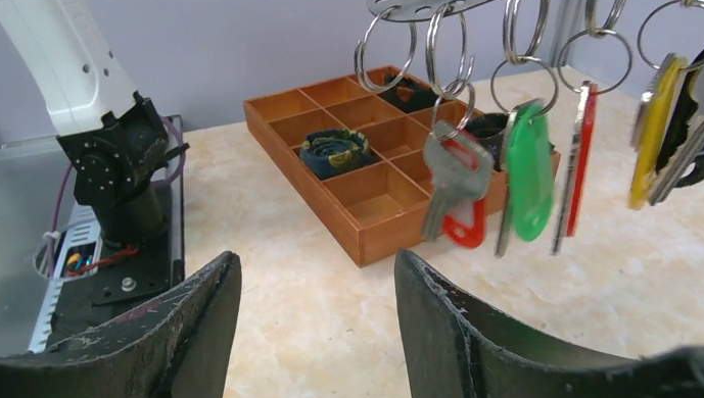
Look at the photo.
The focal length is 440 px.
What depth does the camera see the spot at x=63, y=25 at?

about 32.9 cm

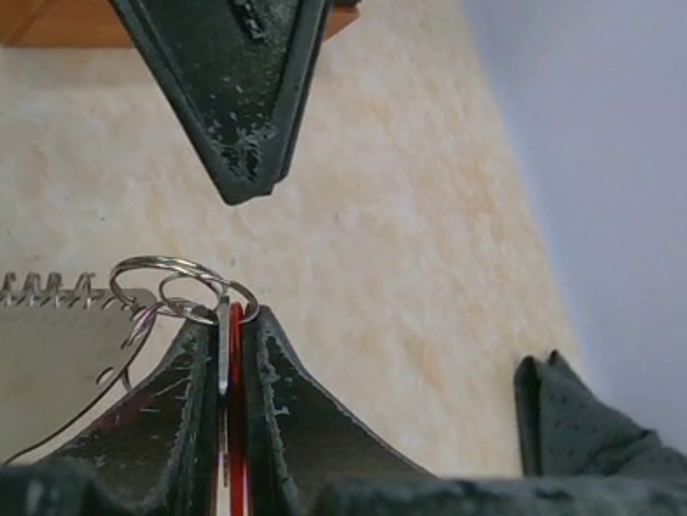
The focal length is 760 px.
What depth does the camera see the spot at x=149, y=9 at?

about 15.5 cm

